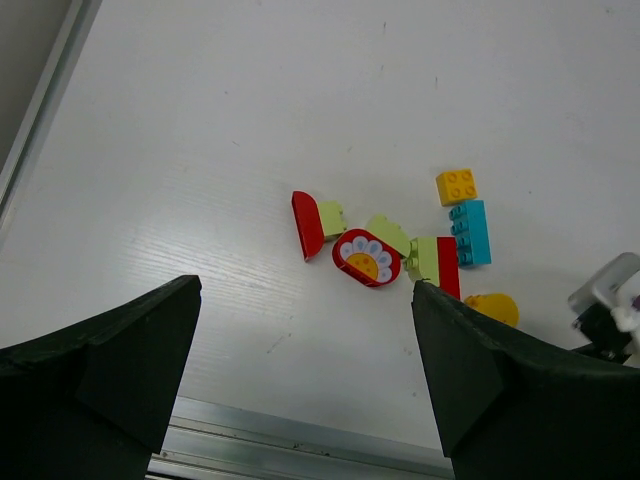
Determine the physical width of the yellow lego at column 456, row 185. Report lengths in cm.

4 cm.

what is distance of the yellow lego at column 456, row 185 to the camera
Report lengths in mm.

397 mm.

